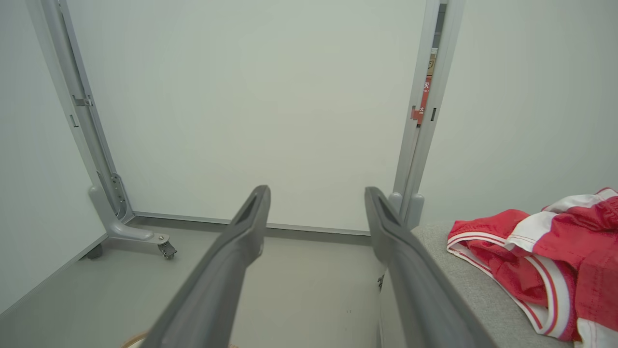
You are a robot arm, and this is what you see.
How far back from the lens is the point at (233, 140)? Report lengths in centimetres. 72 centimetres.
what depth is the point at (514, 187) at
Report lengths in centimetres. 68 centimetres.
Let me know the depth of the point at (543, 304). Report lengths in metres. 0.24 metres.
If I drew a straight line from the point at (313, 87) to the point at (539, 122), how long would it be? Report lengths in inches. 24 inches.
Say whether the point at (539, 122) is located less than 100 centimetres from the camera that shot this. Yes.
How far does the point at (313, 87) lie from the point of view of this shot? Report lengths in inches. 25 inches.
